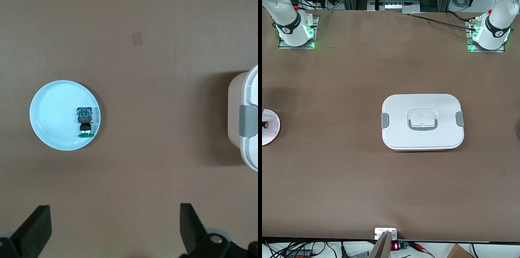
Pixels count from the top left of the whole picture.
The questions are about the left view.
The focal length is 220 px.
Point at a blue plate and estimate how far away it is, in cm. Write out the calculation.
Position in the image: (55, 125)
Opposite edges: (29, 115), (100, 115)
Size in pixels = 100 - 29 = 71 px
Real size ~ 18.7 cm
Depth = focal length * real size / size in pixels = 220 * 18.7 / 71 = 57.9 cm
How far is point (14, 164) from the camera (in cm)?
61.1
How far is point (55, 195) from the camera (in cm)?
62.9
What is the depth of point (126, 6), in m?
0.534
